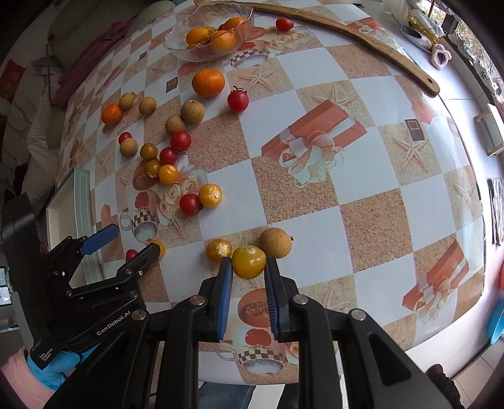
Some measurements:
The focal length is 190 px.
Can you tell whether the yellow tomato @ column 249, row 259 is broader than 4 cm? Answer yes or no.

No.

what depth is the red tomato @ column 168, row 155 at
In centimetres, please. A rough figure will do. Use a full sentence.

From where the picture was taken, the red tomato @ column 168, row 155 is about 19 cm away.

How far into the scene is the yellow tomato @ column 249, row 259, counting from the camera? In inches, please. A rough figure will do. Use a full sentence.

The camera sees the yellow tomato @ column 249, row 259 at a depth of 4 in.

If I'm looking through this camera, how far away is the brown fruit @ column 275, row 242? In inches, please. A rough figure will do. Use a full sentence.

The brown fruit @ column 275, row 242 appears at a camera distance of 6 in.

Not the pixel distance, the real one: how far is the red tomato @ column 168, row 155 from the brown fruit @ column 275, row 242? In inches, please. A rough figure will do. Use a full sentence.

A straight line from the red tomato @ column 168, row 155 to the brown fruit @ column 275, row 242 would be 5 in long.

